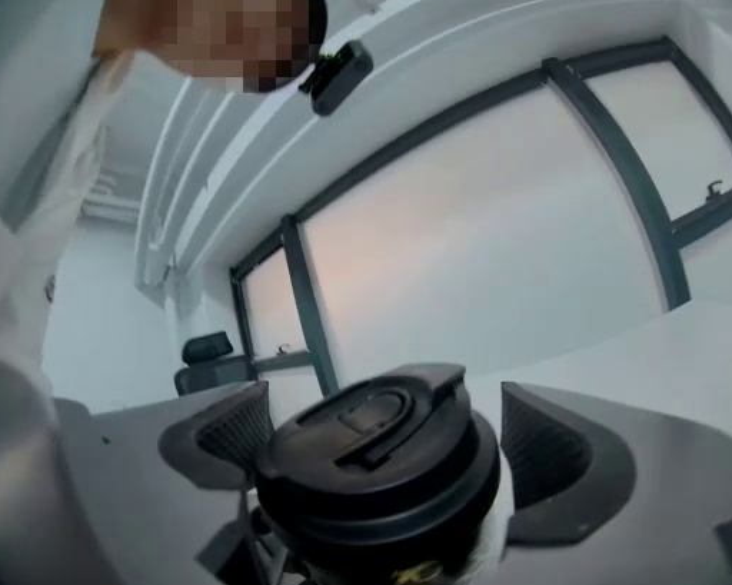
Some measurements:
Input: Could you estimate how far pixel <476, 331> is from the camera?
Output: I'd say 31.8 inches.
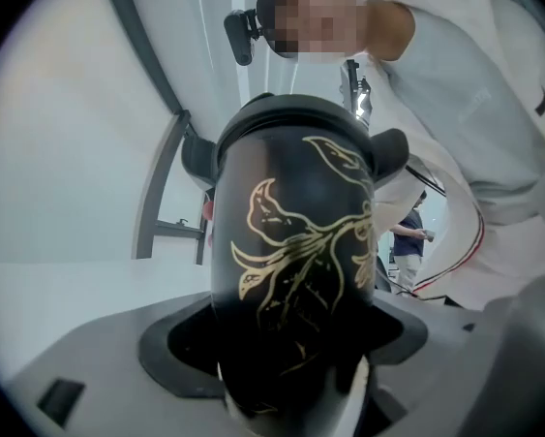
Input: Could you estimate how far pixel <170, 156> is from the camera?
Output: I'd say 36.6 inches.
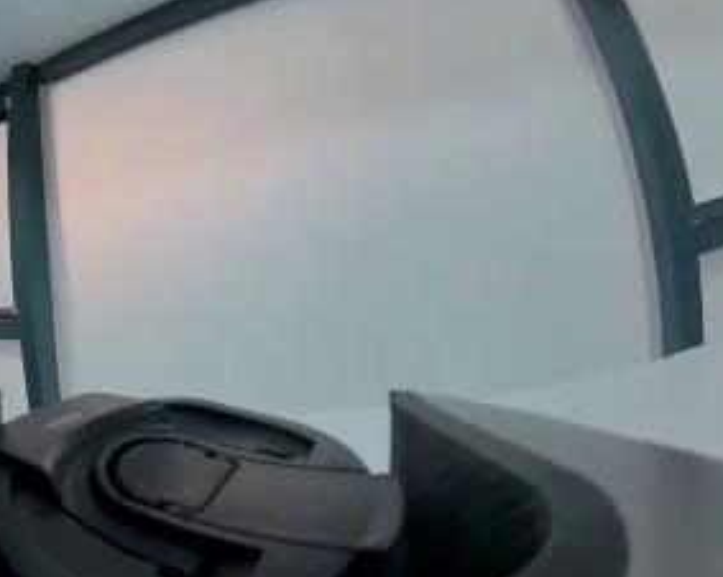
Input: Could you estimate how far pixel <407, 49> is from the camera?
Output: I'd say 34.7 inches.
